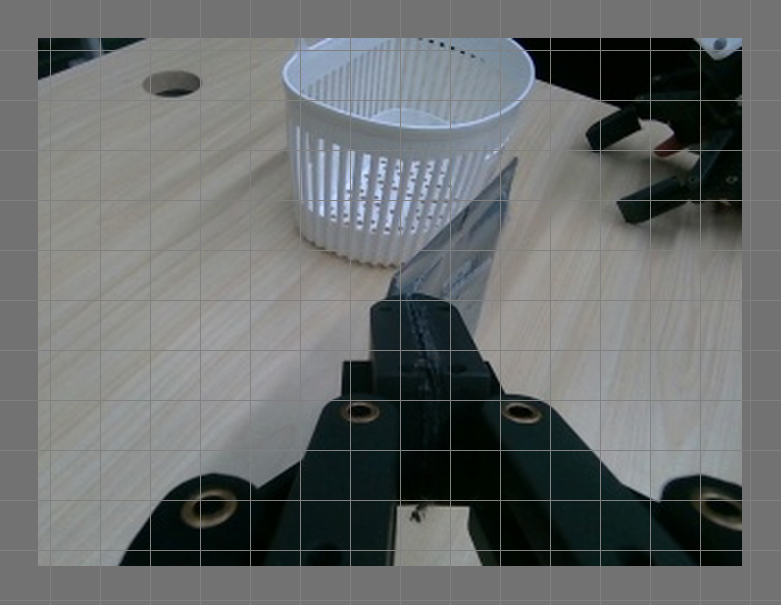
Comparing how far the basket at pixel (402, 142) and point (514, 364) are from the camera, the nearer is the basket at pixel (402, 142).
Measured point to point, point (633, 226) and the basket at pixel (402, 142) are 0.23 metres apart.
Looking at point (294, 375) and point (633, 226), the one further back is point (633, 226).
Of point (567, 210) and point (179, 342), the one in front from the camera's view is point (179, 342).
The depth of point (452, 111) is 0.36 metres.
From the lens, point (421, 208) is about 0.26 metres away.
